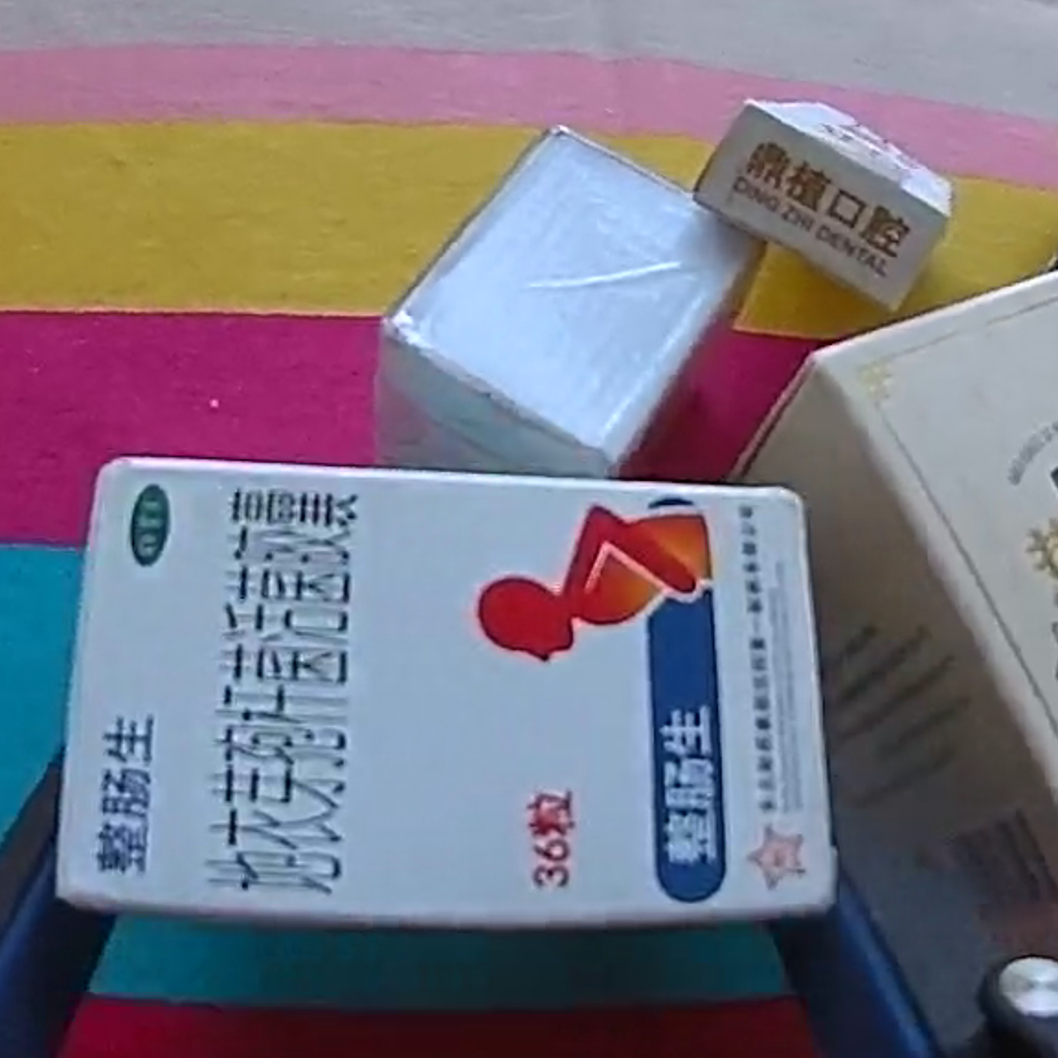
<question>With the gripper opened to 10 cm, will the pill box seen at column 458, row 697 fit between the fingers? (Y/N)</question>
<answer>Y</answer>
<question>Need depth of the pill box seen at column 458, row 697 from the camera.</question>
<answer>Approximately 9.3 cm</answer>
